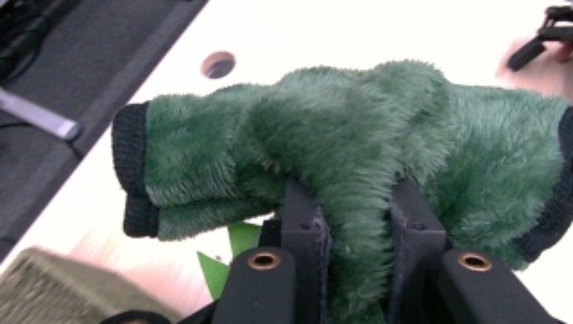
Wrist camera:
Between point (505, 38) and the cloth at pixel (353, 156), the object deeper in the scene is point (505, 38).
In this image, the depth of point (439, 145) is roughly 95 millimetres.
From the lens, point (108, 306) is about 286 millimetres away.
